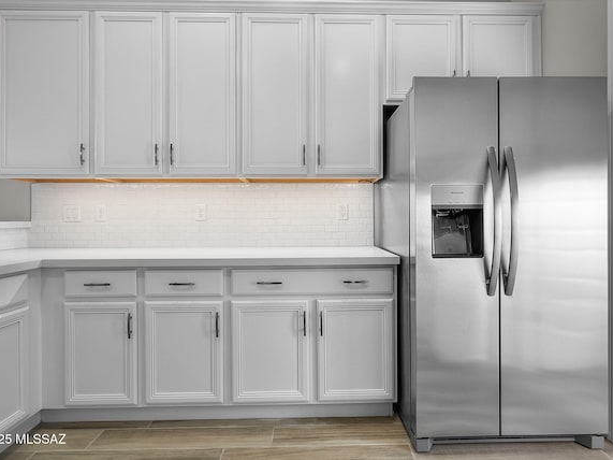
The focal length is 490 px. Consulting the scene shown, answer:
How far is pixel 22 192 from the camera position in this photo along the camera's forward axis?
326 cm

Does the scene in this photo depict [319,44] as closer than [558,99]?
No

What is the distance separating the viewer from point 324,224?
3.32m

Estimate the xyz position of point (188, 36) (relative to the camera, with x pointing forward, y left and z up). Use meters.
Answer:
(2.94, 0.71, 1.17)

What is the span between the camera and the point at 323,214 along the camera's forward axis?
3.32 meters

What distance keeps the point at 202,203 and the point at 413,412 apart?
188 cm

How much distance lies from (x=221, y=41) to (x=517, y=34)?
1833 mm

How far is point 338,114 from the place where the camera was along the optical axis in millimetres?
2960

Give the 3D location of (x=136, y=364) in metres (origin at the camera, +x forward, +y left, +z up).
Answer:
(2.56, 0.89, -0.71)

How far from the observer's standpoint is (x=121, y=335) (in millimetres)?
2560

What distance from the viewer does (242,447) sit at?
2.35 metres

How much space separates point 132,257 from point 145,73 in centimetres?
113

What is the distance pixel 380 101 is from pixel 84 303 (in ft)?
6.68

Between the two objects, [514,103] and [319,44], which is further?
[319,44]

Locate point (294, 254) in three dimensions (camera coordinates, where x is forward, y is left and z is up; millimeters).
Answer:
(2715, 65, -135)

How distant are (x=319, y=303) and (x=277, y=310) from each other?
23 cm

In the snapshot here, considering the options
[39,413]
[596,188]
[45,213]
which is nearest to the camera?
[596,188]

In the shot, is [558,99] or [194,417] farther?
[194,417]

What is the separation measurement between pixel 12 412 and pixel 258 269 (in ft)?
4.37

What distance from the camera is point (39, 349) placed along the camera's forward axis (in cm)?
255

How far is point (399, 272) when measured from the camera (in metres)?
2.61

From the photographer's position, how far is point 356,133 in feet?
9.72

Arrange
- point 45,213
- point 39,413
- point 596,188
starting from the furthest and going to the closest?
point 45,213
point 39,413
point 596,188
